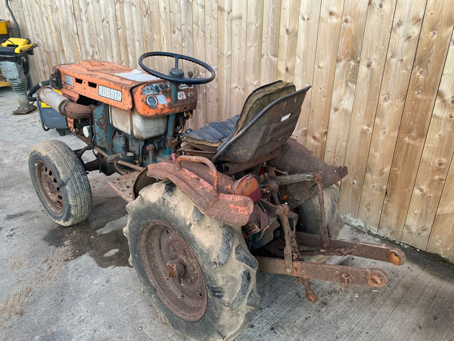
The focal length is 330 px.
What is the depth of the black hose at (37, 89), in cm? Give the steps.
Endpoints: (48, 80), (29, 101)
True size ~ 30.8 cm
Apparent size = sqrt((48 - 29)**2 + (101 - 80)**2) = 28 px
Depth = focal length * true size / apparent size = 330 * 30.8 / 28 = 363.0 cm
